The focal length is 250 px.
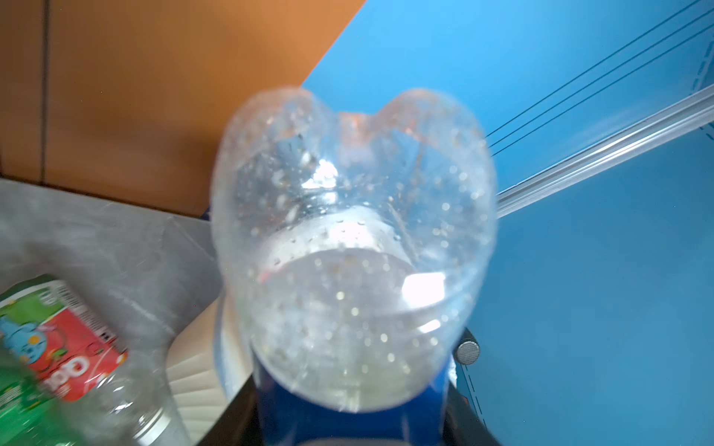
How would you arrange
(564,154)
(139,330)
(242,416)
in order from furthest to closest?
(564,154), (139,330), (242,416)

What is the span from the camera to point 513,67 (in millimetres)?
344

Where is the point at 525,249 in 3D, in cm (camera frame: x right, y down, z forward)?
(44.0, 7.2, 62.1)

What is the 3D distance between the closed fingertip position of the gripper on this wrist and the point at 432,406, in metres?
0.039

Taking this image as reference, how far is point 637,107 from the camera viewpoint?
0.466m

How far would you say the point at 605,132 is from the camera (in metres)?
0.512

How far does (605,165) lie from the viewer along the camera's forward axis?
1.789ft

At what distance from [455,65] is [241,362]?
1.253ft

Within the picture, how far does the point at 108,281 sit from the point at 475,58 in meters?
0.565

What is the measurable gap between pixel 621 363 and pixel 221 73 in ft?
2.634

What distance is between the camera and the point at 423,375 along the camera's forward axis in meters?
0.057

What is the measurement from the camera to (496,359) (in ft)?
2.023

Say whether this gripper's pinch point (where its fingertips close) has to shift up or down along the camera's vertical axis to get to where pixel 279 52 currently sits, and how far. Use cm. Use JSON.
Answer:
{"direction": "up", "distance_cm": 21.8}

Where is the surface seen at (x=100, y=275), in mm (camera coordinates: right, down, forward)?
(-340, 73, 343)

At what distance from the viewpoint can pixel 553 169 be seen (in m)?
0.583

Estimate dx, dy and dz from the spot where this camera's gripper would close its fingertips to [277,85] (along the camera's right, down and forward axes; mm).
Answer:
(-83, -199, 204)

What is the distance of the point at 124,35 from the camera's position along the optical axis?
0.754 ft

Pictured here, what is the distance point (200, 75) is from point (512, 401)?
82.4 centimetres

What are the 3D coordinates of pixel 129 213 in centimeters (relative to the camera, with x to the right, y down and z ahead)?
(-34.7, -0.9, 39.8)

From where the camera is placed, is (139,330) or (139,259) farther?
(139,259)

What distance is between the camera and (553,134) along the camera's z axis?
1.599 ft

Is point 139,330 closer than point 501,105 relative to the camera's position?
Yes

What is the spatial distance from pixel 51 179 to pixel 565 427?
0.983 metres

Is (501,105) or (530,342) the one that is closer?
(501,105)

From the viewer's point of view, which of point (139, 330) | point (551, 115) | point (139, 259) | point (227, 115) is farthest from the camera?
point (551, 115)

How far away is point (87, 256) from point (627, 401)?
0.921 m

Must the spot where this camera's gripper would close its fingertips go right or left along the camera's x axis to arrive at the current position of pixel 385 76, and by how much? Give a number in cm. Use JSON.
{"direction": "right", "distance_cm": 4.8}
